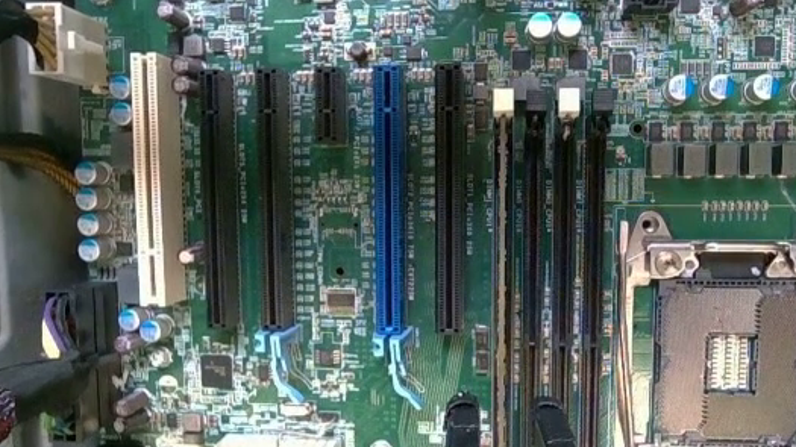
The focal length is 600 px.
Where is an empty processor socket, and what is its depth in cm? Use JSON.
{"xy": [728, 359], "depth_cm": 20.3}
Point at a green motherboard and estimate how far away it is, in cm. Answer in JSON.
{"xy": [334, 223], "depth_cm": 21.2}
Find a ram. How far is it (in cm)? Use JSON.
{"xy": [502, 331], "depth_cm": 20.7}
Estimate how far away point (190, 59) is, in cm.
20.2
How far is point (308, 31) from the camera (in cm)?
20.7
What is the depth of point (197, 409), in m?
0.22
